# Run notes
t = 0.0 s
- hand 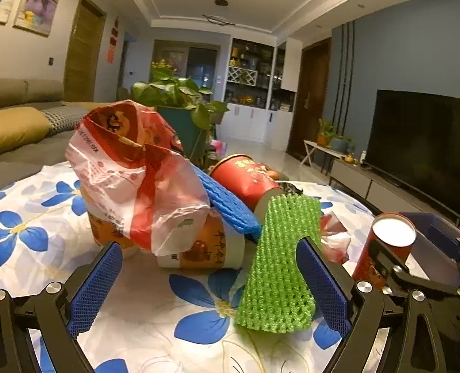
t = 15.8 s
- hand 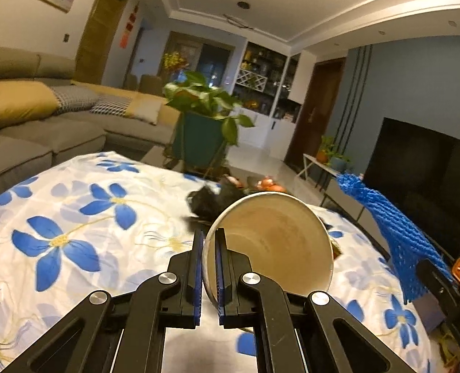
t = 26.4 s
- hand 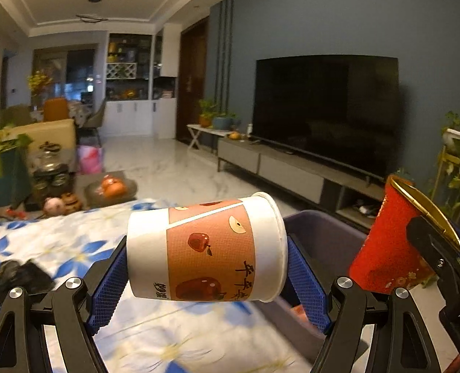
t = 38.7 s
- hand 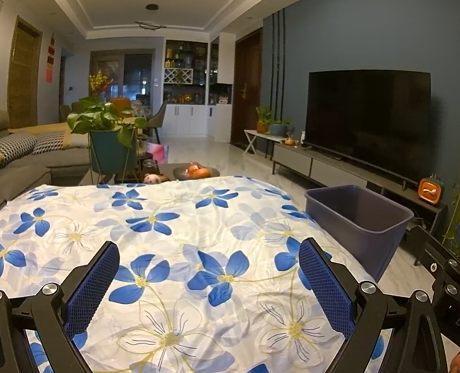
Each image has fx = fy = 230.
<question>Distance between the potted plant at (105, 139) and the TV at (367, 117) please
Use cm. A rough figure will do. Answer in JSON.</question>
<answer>{"result_cm": 185}</answer>
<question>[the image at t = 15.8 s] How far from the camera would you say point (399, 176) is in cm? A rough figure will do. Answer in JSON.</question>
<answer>{"result_cm": 162}</answer>
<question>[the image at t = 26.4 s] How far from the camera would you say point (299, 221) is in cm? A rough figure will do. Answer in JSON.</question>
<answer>{"result_cm": 39}</answer>
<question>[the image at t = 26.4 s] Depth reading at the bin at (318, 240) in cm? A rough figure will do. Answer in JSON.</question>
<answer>{"result_cm": 40}</answer>
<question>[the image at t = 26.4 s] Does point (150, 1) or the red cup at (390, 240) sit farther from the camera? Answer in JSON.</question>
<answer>{"result": "point (150, 1)"}</answer>
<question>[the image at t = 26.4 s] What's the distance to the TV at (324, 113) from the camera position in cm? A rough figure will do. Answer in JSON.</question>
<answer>{"result_cm": 150}</answer>
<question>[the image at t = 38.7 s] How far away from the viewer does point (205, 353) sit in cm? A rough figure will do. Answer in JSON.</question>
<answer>{"result_cm": 18}</answer>
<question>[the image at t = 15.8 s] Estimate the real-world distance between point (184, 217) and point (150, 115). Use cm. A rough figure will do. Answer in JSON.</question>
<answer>{"result_cm": 173}</answer>
